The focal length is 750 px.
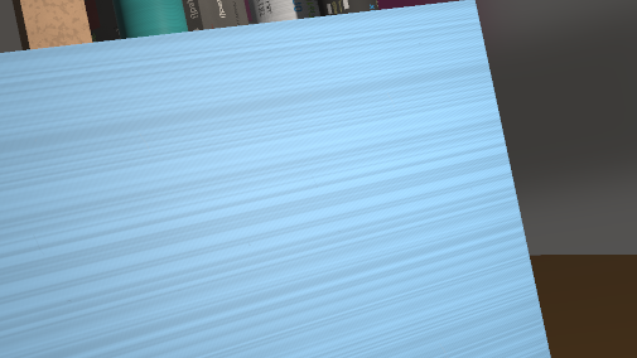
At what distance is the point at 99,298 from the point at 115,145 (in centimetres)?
9.0

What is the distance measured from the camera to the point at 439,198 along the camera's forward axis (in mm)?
543

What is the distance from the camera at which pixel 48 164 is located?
417mm

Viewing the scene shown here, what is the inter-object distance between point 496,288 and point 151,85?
0.291 m

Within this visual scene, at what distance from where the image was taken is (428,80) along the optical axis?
21.52 inches

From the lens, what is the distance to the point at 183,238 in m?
0.451

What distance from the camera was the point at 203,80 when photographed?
466 mm

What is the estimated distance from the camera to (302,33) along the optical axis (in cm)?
50.1

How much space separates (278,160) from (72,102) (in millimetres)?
135

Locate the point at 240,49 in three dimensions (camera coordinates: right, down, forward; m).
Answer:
(-0.051, -0.084, 0.479)

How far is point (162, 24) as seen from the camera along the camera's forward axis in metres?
0.511

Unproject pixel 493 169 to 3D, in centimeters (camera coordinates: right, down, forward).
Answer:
(13.1, -0.7, 56.8)

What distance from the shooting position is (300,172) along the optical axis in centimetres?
49.2

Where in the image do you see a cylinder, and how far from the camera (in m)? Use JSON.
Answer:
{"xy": [148, 1], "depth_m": 0.509}
